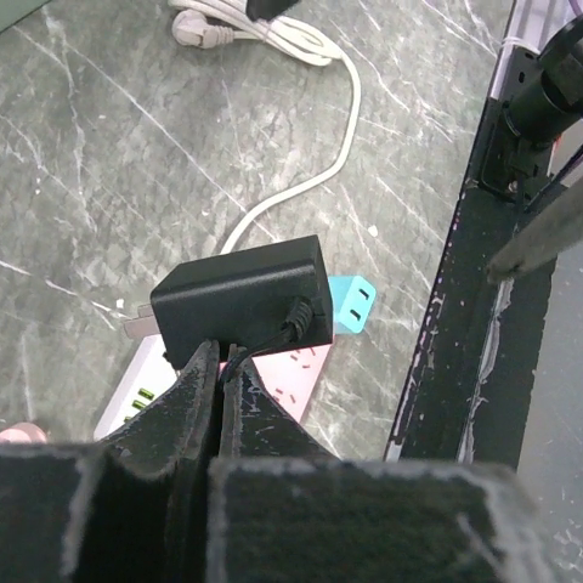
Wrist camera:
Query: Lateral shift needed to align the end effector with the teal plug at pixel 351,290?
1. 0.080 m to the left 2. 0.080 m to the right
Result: 2
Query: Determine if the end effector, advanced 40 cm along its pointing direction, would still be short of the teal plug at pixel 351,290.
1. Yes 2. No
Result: 2
